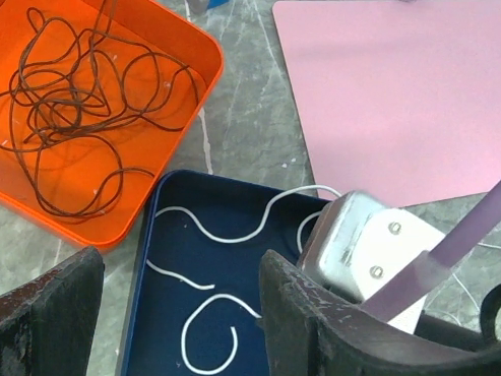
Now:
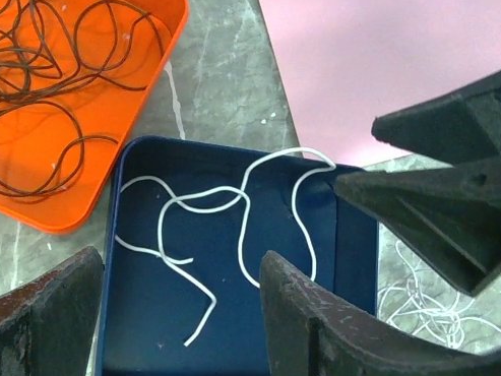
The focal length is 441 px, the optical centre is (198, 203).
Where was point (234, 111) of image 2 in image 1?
[258, 154]
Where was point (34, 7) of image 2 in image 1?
[91, 55]
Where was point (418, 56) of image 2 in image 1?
[428, 115]
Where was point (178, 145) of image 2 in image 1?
[207, 180]
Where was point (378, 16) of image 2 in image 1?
[392, 78]
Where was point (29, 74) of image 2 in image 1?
[81, 112]
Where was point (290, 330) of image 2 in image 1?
on the gripper
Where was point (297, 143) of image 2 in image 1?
[313, 183]
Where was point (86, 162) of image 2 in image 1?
[124, 190]
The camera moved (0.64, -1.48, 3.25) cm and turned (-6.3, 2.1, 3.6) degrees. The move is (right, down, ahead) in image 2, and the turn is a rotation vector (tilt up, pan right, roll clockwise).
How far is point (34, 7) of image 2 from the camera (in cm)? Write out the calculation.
In image 1: (91, 55)
Lens distortion: small
With the camera's turn undone = (91, 55) rotated by (6.3, -2.1, -3.6) degrees = (57, 5)
Shift in x = 57 - 34 = 23 px
Pixels from centre = 57 - 198 = -141 px
Depth = (focal length * move right - pixels from centre * move ahead) / shift = (441 * 0.64 - (-141) * 3.25) / 23 = (282.24 - (-458.25)) / 23 = 740.49 / 23 = 32.2 cm
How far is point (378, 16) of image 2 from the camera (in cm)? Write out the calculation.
In image 1: (392, 78)
Lens distortion: small
With the camera's turn undone = (392, 78) rotated by (6.3, -2.1, -3.6) degrees = (370, 14)
Shift in x = 370 - 378 = -8 px, too small to triangulate
Depth ≈ 39.7 cm
